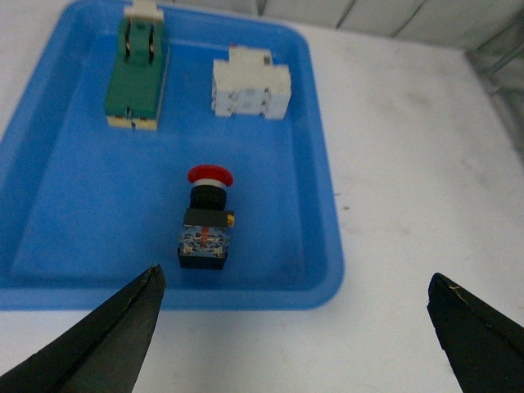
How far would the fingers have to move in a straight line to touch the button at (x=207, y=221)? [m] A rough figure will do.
About 0.15 metres.
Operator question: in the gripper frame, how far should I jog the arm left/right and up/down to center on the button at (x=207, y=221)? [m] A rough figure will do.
0.05 metres to the left, then 0.06 metres down.
